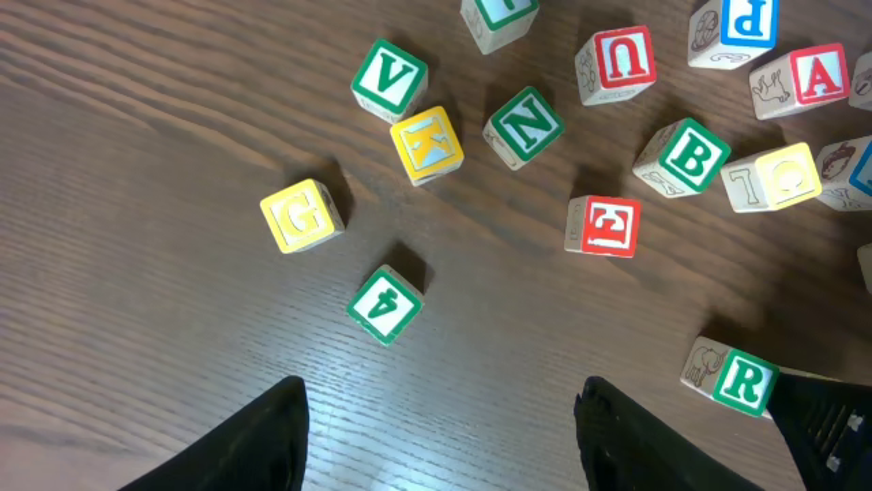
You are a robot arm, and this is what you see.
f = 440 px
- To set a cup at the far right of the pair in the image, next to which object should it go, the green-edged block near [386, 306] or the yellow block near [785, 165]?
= the yellow block
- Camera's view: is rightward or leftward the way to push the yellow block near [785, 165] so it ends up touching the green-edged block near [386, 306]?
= leftward
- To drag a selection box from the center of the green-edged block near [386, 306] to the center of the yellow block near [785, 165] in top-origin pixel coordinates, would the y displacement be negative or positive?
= negative
